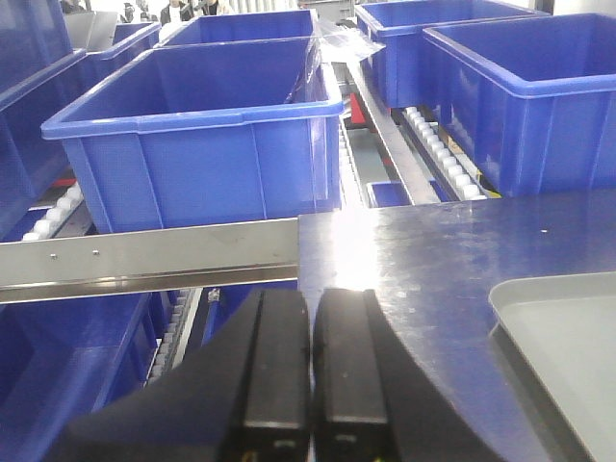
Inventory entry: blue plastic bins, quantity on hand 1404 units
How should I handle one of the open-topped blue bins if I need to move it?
Hold it by the rim on two opposite sides and keep it level as you lift it clear of the metal rails.

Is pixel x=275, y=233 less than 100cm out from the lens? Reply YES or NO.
YES

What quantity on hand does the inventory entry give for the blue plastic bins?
The entry gives a quantity on hand of 1404 units.

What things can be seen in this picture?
There are several blue plastic bins, metal rails, rows of small white rollers, a pale grey tray, a piece of clear plastic and the dark gripper at the bottom.

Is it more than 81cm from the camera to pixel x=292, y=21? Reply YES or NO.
YES

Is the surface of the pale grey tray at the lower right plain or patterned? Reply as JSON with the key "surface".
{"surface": "plain"}

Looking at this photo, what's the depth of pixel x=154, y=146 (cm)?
56.9

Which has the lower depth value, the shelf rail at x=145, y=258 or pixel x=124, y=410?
pixel x=124, y=410

